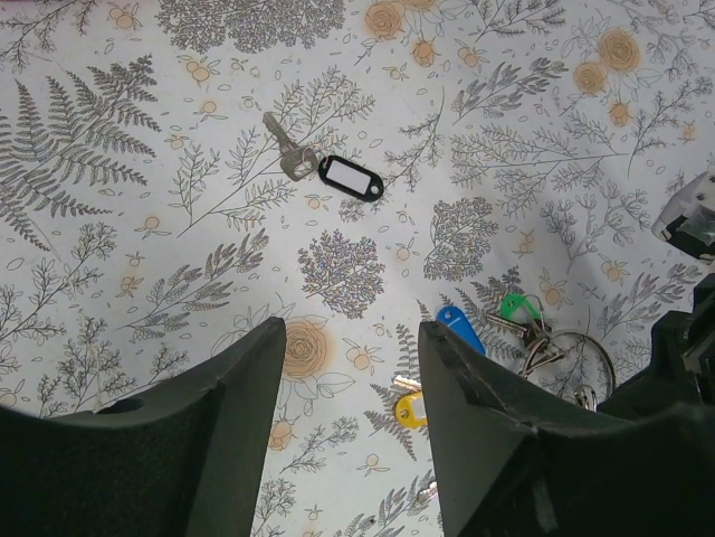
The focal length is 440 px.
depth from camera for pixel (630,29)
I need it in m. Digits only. 0.368
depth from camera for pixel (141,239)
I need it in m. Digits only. 0.280
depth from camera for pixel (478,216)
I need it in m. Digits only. 0.325
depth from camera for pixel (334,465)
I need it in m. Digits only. 0.290
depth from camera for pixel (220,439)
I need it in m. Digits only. 0.083
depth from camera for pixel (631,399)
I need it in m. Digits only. 0.257
